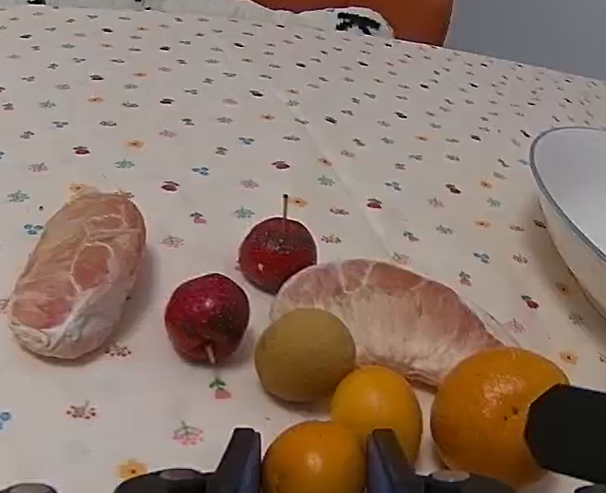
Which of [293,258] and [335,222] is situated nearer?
[293,258]

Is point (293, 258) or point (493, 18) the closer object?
point (293, 258)

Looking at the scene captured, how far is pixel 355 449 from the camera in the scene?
5.86 inches

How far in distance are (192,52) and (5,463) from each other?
319 millimetres

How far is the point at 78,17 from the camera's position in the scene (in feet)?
1.43

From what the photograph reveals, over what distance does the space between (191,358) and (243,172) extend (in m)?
0.12

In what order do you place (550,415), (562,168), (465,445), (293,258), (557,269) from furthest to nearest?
(562,168), (557,269), (293,258), (465,445), (550,415)

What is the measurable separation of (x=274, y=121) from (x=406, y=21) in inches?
17.41

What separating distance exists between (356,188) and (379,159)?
0.129 ft

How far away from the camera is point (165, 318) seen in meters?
0.19

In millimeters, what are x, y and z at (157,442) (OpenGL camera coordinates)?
(-38, -50, -169)

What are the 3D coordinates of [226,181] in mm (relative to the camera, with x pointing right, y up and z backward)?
(-32, 28, -289)

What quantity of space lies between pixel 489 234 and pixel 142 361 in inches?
6.91

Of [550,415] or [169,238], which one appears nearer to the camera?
[550,415]

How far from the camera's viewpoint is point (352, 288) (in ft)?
0.70

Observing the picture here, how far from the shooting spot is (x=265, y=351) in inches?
7.35

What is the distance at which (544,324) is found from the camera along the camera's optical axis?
25.3 centimetres

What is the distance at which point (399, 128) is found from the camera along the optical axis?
15.16 inches

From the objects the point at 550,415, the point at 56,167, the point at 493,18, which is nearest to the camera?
the point at 550,415

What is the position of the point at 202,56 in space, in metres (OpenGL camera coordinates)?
(-0.063, 0.118, -0.413)

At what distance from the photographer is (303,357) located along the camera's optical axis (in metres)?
0.18

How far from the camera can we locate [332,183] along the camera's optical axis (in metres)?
0.31

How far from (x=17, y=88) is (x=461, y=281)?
0.774 feet
